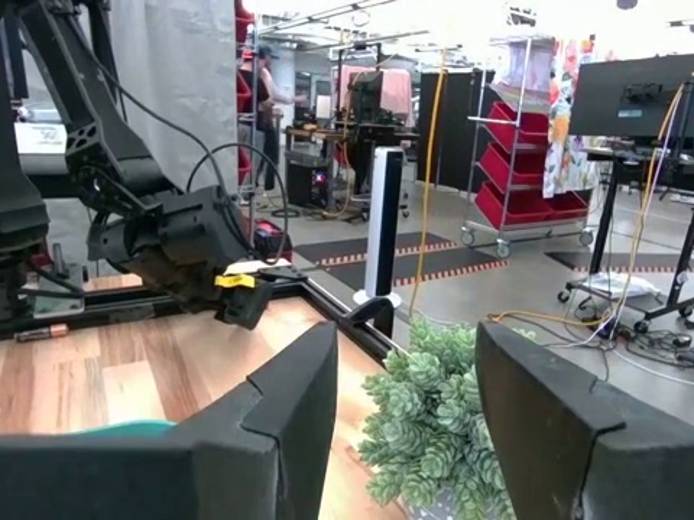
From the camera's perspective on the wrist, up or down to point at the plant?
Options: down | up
down

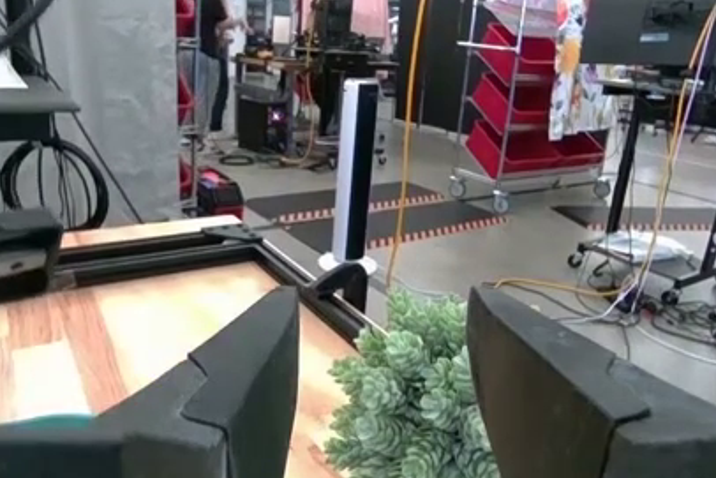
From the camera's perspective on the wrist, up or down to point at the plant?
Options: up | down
down

